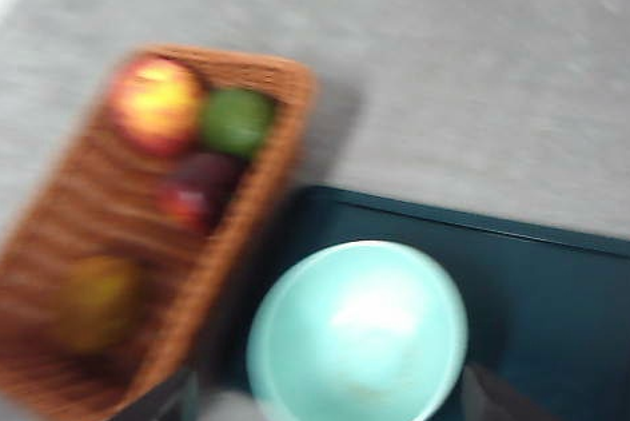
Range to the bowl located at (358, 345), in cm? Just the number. 39.7
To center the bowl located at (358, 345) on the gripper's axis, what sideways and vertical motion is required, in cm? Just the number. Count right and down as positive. (2.0, 13.6)
